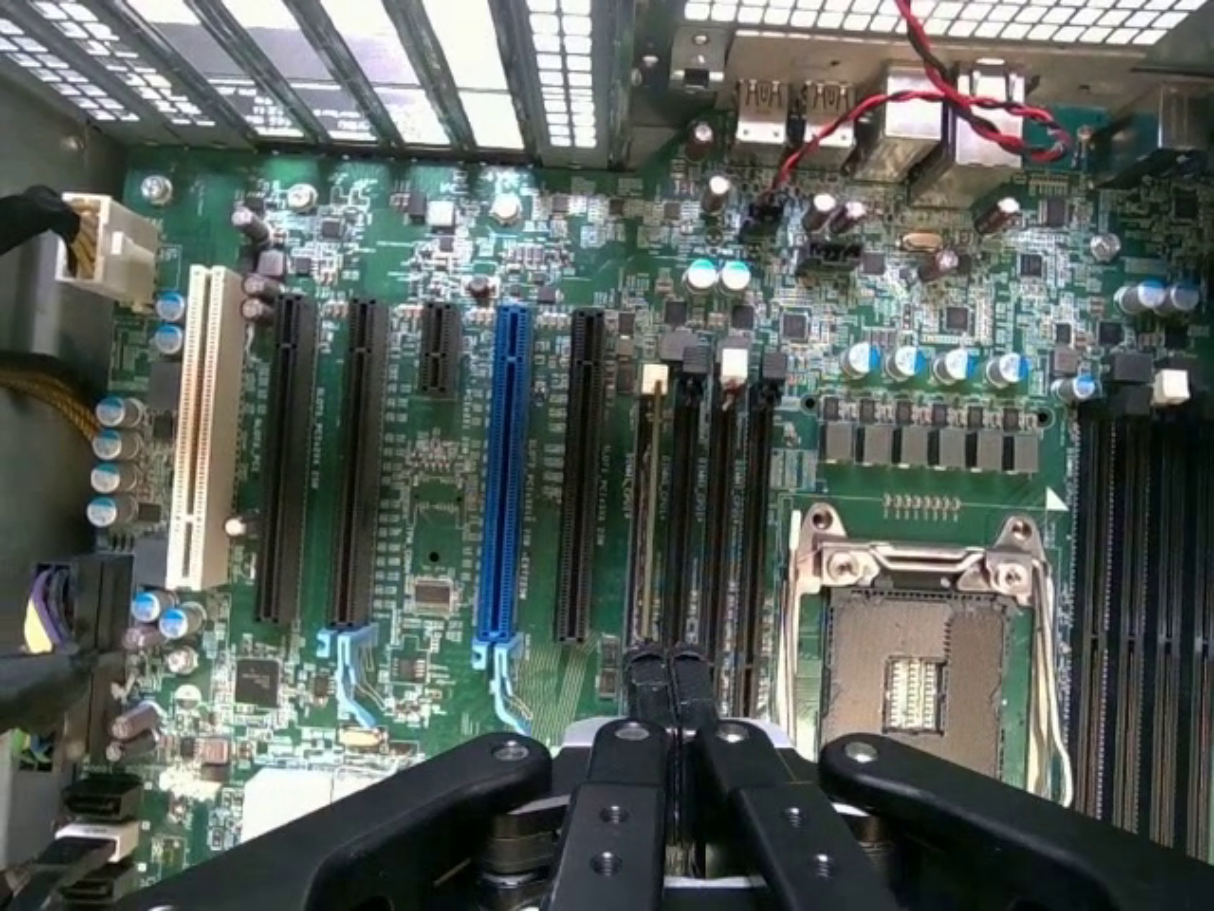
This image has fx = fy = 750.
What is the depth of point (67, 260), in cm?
18.4
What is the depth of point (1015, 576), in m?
0.202
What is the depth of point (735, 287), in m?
0.202
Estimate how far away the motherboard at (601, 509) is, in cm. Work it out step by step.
Real size ≈ 27.0 cm
Endpoints: (93, 516), (1074, 503)
Apparent size = sqrt((1074 - 93)^2 + (516 - 503)^2) = 981 px
Depth = focal length * real size / apparent size = 750 * 27.0 / 981 = 20.6 cm
